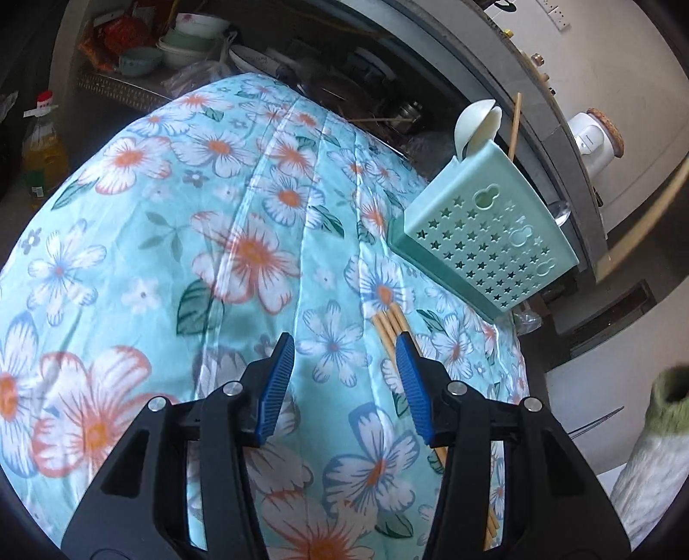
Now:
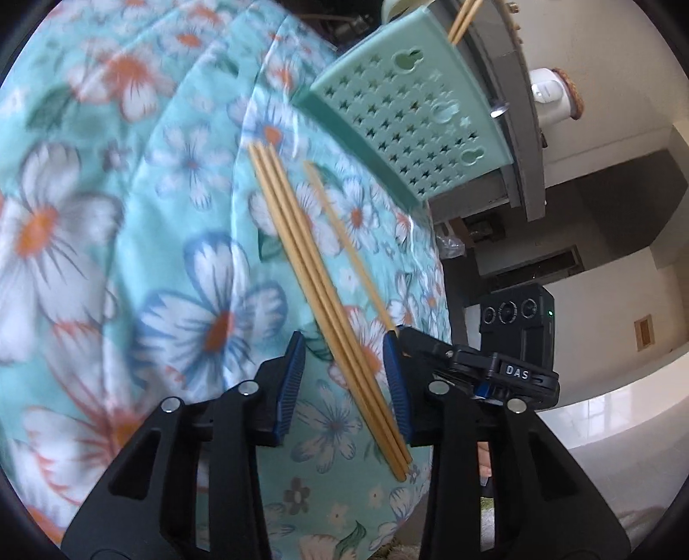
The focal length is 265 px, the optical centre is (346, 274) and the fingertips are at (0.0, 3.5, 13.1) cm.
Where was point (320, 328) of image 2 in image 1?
[438, 453]
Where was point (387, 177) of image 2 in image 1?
[474, 298]
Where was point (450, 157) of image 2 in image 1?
[527, 272]
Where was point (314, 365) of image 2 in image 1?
[434, 477]
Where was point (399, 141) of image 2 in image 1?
[484, 268]
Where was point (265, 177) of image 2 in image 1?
[389, 343]
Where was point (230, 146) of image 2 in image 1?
[358, 321]
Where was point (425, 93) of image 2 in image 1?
[503, 224]
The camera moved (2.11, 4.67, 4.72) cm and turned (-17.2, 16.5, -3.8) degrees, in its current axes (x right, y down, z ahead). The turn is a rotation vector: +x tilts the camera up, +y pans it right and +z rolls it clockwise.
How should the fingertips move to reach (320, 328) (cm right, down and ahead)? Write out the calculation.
Same point in image 1: (438, 453)
Lens distortion: too large to triangulate
Depth by eye ≈ 13.8 cm
Right of the camera = (x - centre x) · depth / focal length = (320 - 346) · 13.8 / 265 = -1.4 cm
Down from the camera = (y - centre y) · depth / focal length = (328 - 274) · 13.8 / 265 = 2.8 cm
From the fingertips = (right, down, depth) - fingertips = (-1.4, 2.8, 13.8) - (0.0, 3.5, 13.1) = (-1.4, -0.7, 0.7) cm
Would the fingertips close on that exact spot? maybe
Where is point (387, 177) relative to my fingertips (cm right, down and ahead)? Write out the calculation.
Same point in image 1: (474, 298)
Lens distortion: too large to triangulate
Depth by eye ≈ 26.4 cm
Right of the camera ≈ 4.3 cm
Down from the camera ≈ -10.2 cm
From the fingertips = (right, down, depth) - fingertips = (4.3, -10.2, 26.4) - (0.0, 3.5, 13.1) = (4.3, -13.7, 13.3) cm
Would the fingertips close on that exact spot? no
